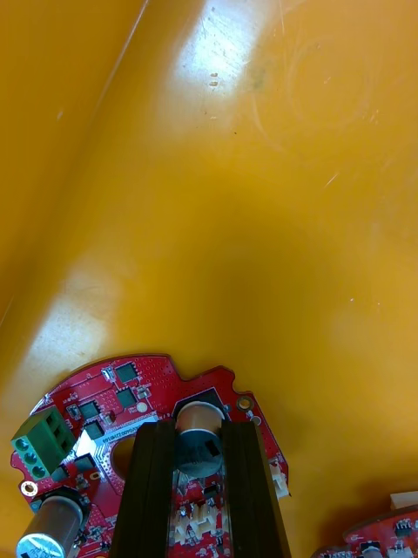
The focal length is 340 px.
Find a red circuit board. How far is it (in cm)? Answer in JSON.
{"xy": [157, 384], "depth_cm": 11.2}
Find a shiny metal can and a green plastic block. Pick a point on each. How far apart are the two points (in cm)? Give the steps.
Shiny metal can: pixel (43, 528), depth ≈ 10.9 cm
Green plastic block: pixel (42, 441), depth ≈ 10.5 cm
Gap in the image plane ≈ 3.1 cm
Depth gap = 10.9 - 10.5 = 0.4 cm
Straight-line distance = sqrt(gap in the image plane^2 + depth gap^2) = sqrt(3.1^2 + 0.4^2) = 3.1 cm
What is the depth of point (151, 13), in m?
0.08
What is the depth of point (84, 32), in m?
0.07
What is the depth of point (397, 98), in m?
0.09
